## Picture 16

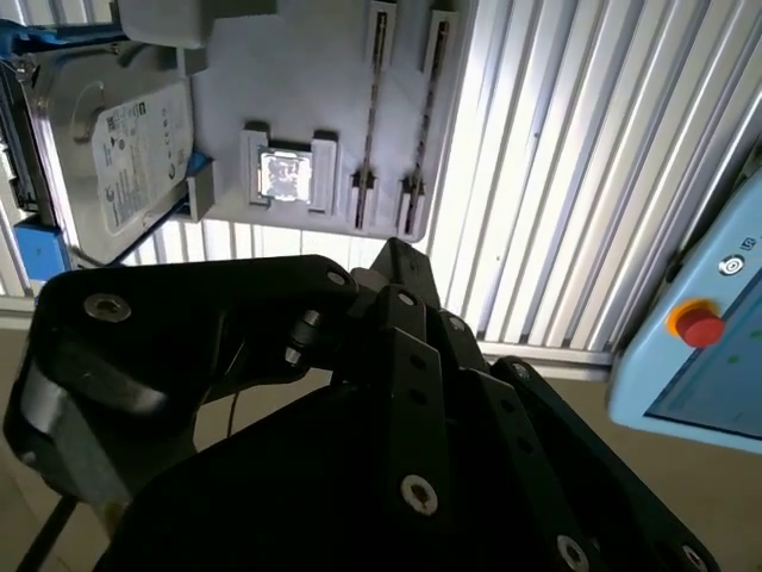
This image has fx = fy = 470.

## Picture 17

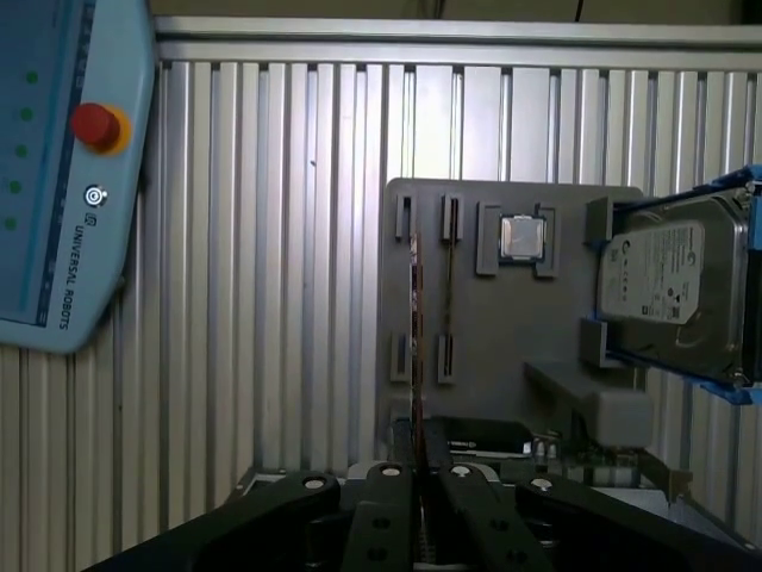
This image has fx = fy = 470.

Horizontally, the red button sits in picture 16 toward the right.
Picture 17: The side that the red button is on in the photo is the left.
